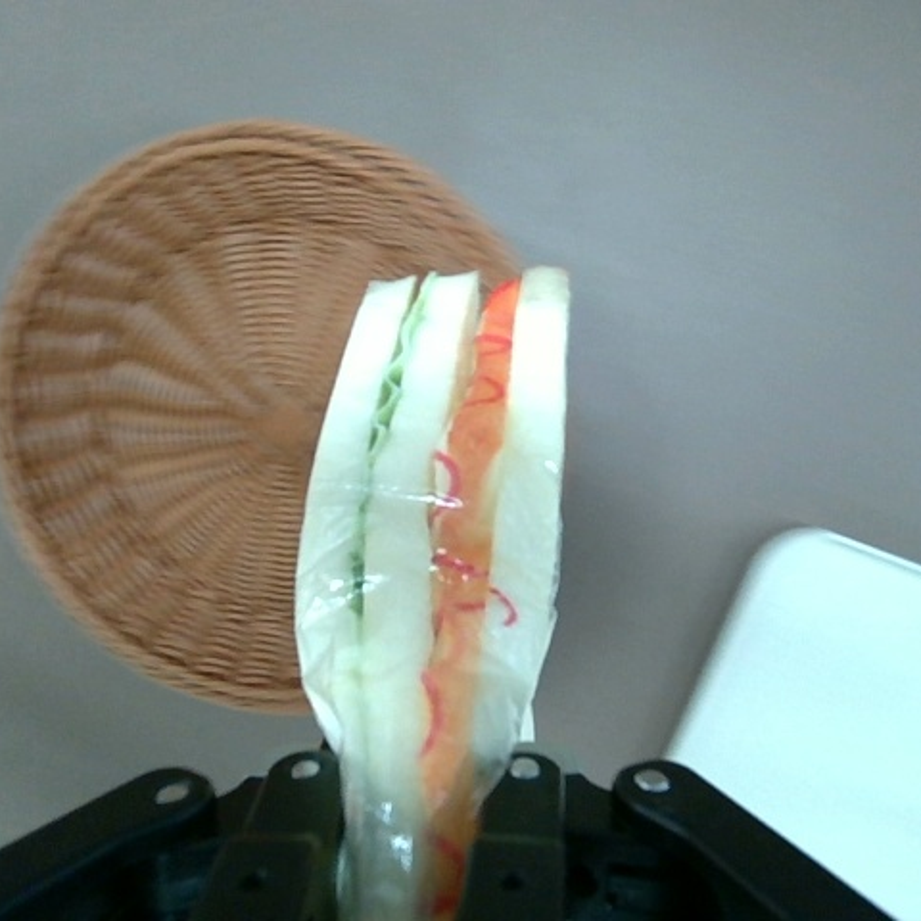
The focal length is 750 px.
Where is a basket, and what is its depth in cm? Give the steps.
Pixel: (177, 315)
Opposite edges: (93, 631), (332, 132)
Size in the image = √((332 − 93)² + (631 − 132)²) = 553 px
True size ≈ 28.0 cm
Depth = focal length × true size / size in the image = 750 × 28.0 / 553 = 38.0 cm
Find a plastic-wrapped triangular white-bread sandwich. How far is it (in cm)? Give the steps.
Pixel: (428, 542)
Opposite edges: (298, 586), (553, 598)
Size in the image = √((553 − 298)² + (598 − 586)²) = 255 px
True size ≈ 4.3 cm
Depth = focal length × true size / size in the image = 750 × 4.3 / 255 = 12.6 cm
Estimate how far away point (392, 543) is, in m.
0.125
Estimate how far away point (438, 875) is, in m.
0.106
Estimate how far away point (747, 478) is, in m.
0.408
